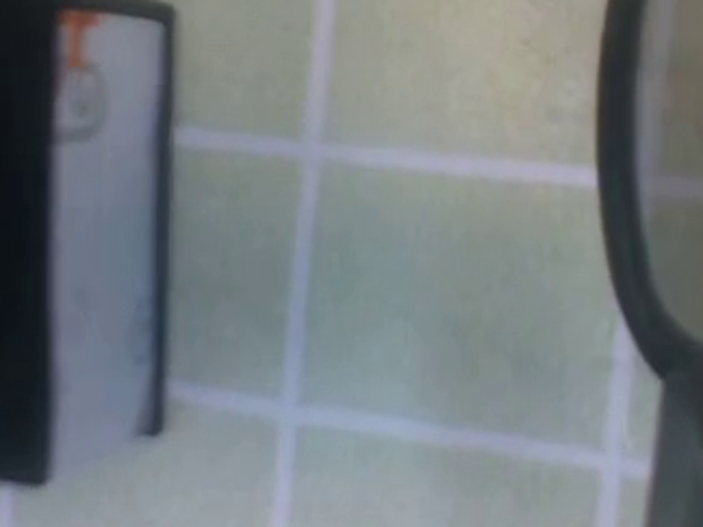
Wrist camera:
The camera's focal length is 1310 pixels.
Query: please estimate depth for pixel <48, 150>
In millimeters, please. Roughly is fine. Return JSON.
Result: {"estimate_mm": 185}
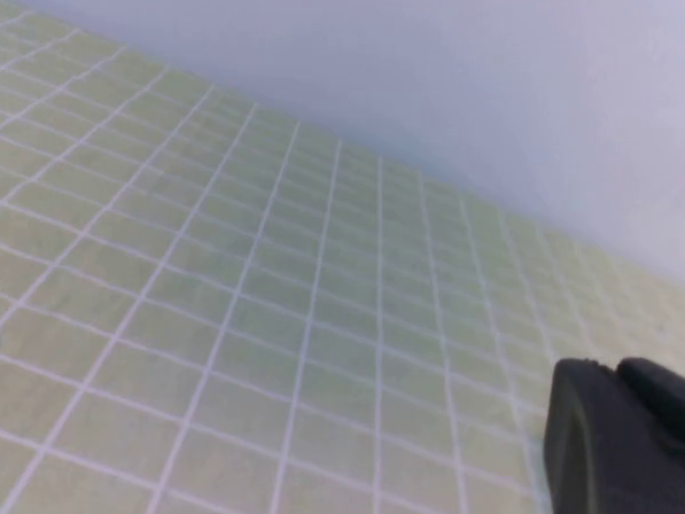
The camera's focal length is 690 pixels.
Query: please estimate depth for the pale wall at pixel <497, 84>
In millimeters, please. Roughly is fine. Return JSON.
Result: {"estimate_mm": 726}
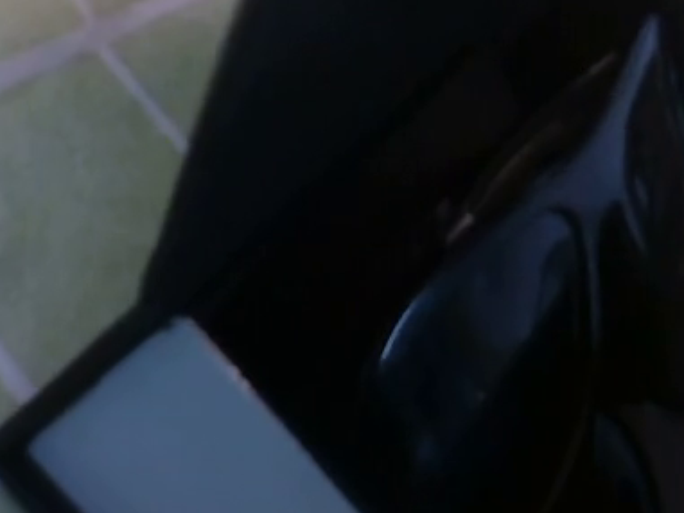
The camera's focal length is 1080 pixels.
Query: please estimate depth for pixel <420, 352>
In millimeters, please. Roughly is fine. Return JSON.
Result: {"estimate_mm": 146}
